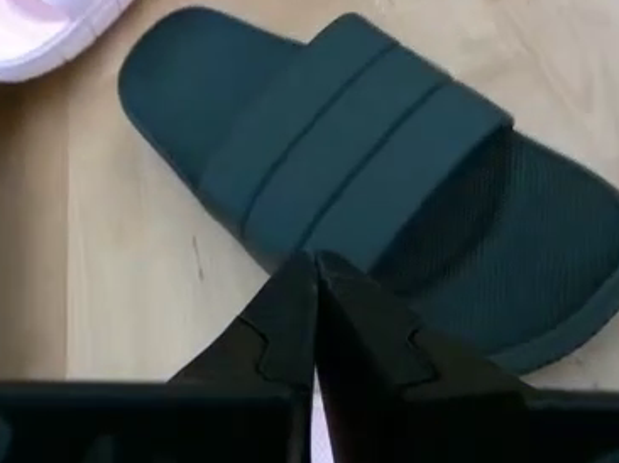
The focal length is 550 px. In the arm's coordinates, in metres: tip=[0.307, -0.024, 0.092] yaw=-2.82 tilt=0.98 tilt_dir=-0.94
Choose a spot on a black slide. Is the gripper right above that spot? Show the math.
Black slide: at (339, 151)
Going straight down, the gripper lands at: (418, 381)
Offset right in the picture ≈ -0.003 m
Offset up in the picture ≈ 0.059 m
Picture right, in the arm's axes = (cos(yaw), sin(yaw)) = (cos(-2.82), sin(-2.82)) = (-0.949, -0.316)
Picture up, in the arm's axes = (-sin(yaw), cos(yaw)) = (0.316, -0.949)
Move = offset right * picture right + offset up * picture up = -0.003 * (-0.949, -0.316) + 0.059 * (0.316, -0.949) = (0.021, -0.055) m
Goal = tip + move = (0.307, -0.024) + (0.021, -0.055) = (0.328, -0.079) m
Length of the move = sqrt(0.021^2 + (-0.055)^2) = 0.059 m
Lined up (within 0.02 m)? 0.059 >= 0.02, so no
